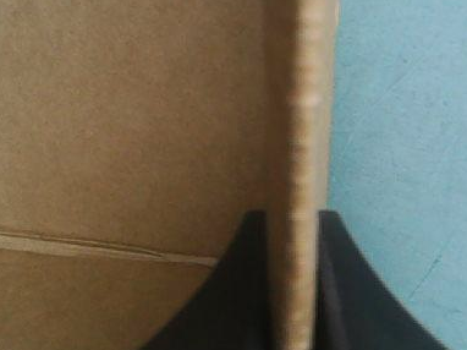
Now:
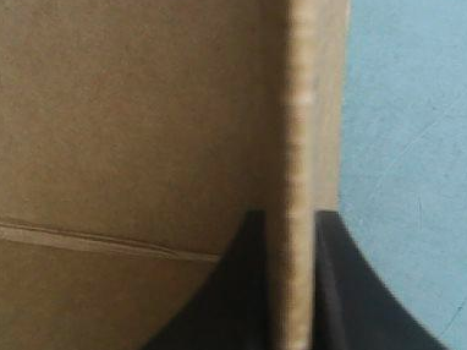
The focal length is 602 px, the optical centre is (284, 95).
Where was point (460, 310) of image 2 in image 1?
[436, 263]
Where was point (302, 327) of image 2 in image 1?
moved
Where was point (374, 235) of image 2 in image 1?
[346, 192]
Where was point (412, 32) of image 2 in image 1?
out of view
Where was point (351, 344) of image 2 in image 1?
on the gripper
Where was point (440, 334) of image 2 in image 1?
[416, 288]
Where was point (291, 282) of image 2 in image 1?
moved
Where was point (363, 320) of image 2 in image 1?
on the gripper
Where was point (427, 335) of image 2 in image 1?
on the gripper
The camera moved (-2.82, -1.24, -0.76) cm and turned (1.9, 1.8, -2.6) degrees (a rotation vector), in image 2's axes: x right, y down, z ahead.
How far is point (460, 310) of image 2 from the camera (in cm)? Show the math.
Same point in image 1: (436, 263)
Lens distortion: small
Without the rotation = (436, 263) rotated by (-1.9, -1.8, 2.6) degrees = (409, 290)
Disparity in x = 409 − 460 = -51 px
Pixels from centre = 409 − 284 = 125 px
Depth = (focal length × move right − pixels from centre × move ahead) ÷ disparity = (602 × (-2.82) − 125 × (-0.76)) ÷ (-51) = (-1697.64 − (-95)) ÷ (-51) = -1602.64 ÷ (-51) = 31.4 cm
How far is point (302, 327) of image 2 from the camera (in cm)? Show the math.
Same point in image 1: it moved, so can't triangulate
Depth ≈ 9.3 cm
